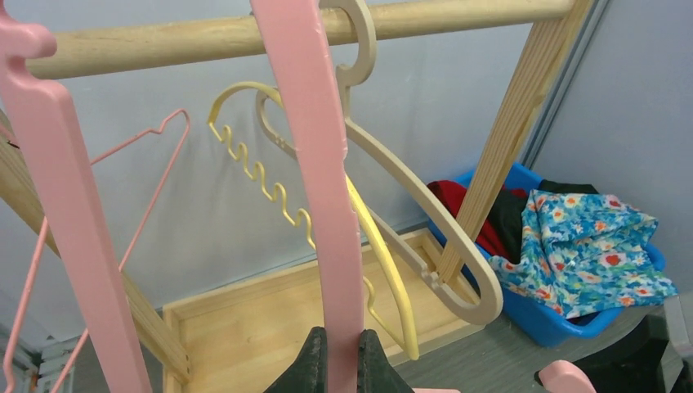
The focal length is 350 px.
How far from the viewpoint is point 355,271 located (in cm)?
9.1

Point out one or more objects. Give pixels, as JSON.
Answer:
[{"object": "yellow hanger", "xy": [391, 282]}, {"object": "beige hanger", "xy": [425, 201]}, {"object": "thin wire hanger", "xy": [158, 190]}, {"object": "thick pink hanger", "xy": [328, 164]}]

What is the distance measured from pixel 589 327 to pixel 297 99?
564 mm

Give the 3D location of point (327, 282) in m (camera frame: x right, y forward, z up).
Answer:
(-0.005, 0.091, -0.021)

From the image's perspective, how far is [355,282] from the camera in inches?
3.60

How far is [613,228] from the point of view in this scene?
1.741 feet

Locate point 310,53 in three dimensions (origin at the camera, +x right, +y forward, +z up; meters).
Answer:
(-0.008, 0.074, 0.031)

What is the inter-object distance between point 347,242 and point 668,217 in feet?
2.29

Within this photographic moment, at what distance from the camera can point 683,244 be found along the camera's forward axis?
54.7 cm

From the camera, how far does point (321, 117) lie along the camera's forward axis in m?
0.08

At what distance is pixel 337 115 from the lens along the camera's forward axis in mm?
80

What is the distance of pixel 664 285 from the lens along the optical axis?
48.6 cm

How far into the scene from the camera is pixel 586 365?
254 mm
